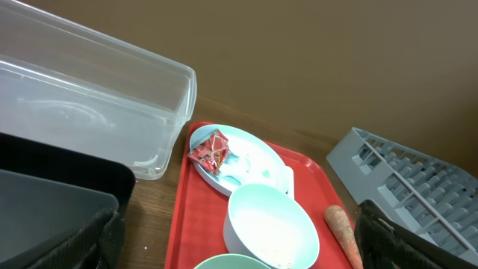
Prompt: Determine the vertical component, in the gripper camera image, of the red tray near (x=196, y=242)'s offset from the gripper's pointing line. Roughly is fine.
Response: down: 16 centimeters

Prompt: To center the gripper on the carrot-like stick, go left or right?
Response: right

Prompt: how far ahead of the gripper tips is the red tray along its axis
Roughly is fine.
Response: 12 centimeters

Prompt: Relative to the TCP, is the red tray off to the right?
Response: no

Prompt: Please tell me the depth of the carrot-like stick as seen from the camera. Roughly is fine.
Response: 38 centimeters

